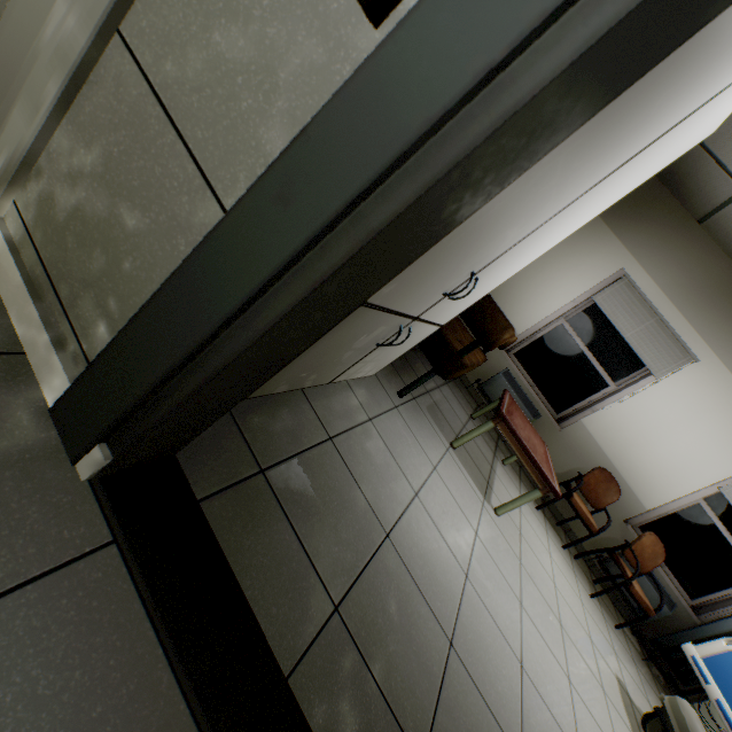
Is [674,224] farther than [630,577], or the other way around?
[674,224]

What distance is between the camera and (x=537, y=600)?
266cm

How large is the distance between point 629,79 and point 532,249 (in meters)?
1.20

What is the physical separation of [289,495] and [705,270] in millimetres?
5407

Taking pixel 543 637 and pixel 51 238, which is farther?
pixel 543 637

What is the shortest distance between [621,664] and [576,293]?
400 cm

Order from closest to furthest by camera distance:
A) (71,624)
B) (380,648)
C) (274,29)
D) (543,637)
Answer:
(274,29), (71,624), (380,648), (543,637)

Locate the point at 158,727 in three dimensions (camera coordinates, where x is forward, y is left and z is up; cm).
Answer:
(69, 39, -68)

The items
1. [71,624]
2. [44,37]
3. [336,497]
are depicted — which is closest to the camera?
[71,624]

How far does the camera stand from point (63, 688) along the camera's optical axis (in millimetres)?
625

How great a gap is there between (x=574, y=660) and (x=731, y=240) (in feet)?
14.6

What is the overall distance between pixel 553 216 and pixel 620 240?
164 inches

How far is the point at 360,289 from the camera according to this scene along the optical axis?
0.71m

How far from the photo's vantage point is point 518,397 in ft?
16.5

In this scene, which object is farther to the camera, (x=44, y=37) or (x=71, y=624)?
(x=44, y=37)

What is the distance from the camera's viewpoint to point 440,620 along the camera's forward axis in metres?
1.59

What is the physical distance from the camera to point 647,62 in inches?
21.7

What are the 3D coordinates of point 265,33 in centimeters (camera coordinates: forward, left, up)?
(61, 17, 55)

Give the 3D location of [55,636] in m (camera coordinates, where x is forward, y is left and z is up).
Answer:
(0.65, 0.55, -0.48)

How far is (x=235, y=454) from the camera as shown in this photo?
1.22 meters

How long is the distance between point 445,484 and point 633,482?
3591mm

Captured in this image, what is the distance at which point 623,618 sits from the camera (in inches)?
187

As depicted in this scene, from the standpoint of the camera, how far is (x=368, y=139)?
53 centimetres
